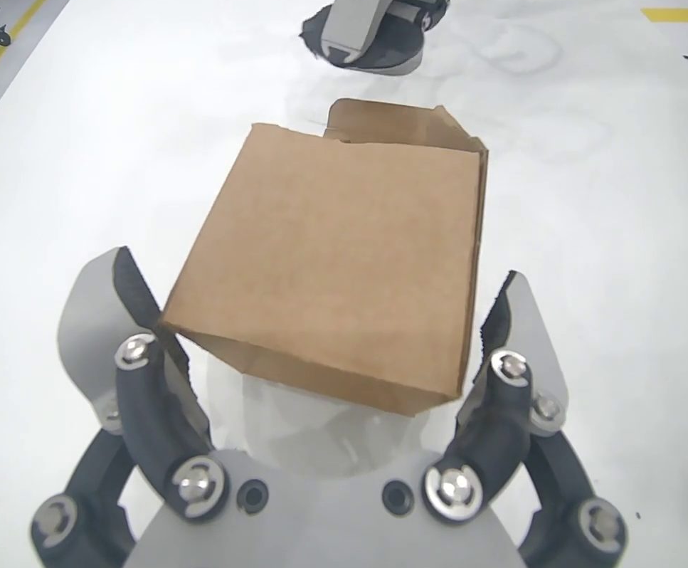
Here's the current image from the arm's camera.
What's the distance to the carton at (x=337, y=260) from the camera position? Answer in a sentence.
=> Looking through the camera, the carton at (x=337, y=260) is about 9.4 cm away.
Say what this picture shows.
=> A brown cardboard box sits between the open fingers of a gripper over a white surface, with part of another robotic gripper at the top.
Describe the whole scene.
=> A gray and black two-fingered gripper reaches in from the bottom of the view, with a plain brown cardboard box between its fingers. The box has a flap sticking out at its far side, and part of another gray and black robotic gripper is visible beyond it. The surface below is white, with bits of yellow marking near the upper corners.
What distance is there between pixel (x=468, y=453) and the carton at (x=337, y=260)? Answer in a sentence.
=> As the crow flies, pixel (x=468, y=453) to the carton at (x=337, y=260) is 5.3 cm.
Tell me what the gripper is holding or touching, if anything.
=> Its fingers are on either side of a brown cardboard box, and the left one appears to be touching a corner of it.
